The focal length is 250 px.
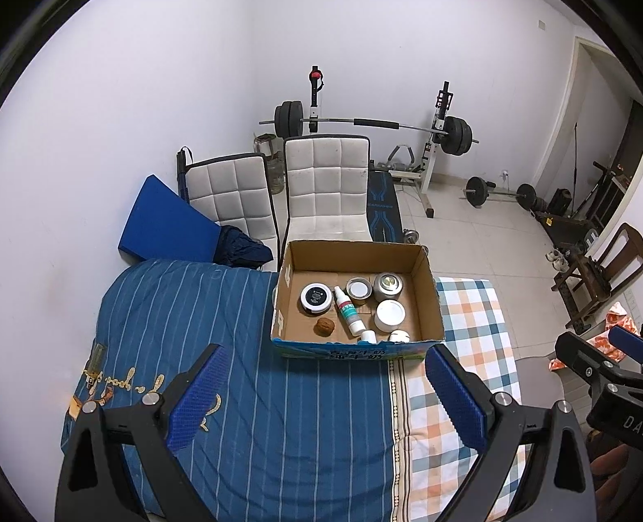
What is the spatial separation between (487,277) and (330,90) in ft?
6.067

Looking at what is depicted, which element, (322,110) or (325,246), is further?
(322,110)

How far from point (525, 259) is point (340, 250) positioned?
1976 mm

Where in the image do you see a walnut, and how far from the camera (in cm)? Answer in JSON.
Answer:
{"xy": [324, 326], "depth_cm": 52.3}

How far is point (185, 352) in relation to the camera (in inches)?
19.37

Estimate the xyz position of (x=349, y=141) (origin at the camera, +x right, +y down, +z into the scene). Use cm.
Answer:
(12.0, -52.2, 100.3)

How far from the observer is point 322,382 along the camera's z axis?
1.534ft

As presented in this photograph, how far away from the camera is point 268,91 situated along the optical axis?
1.656 meters

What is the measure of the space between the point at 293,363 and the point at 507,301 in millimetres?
1611

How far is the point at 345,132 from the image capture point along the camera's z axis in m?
1.907

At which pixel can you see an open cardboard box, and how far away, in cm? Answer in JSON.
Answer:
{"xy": [430, 294], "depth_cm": 50.4}

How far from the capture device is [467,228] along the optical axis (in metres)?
1.828

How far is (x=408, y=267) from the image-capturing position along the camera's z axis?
0.621 metres

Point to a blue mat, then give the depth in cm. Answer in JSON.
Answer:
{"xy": [164, 224], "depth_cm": 74.5}

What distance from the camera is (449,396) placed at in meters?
0.081

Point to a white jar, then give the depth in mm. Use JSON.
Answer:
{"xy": [390, 315], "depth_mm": 520}

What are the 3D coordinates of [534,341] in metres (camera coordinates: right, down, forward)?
(1.425, 0.520, 1.160)

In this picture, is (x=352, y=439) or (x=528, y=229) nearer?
(x=352, y=439)

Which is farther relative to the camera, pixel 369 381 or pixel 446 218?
pixel 446 218

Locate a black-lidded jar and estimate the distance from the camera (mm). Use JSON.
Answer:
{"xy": [314, 297], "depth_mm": 566}

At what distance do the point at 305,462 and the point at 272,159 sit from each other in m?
1.977

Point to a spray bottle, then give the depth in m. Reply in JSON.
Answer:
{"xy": [347, 311], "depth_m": 0.544}

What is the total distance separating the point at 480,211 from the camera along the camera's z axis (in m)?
1.991
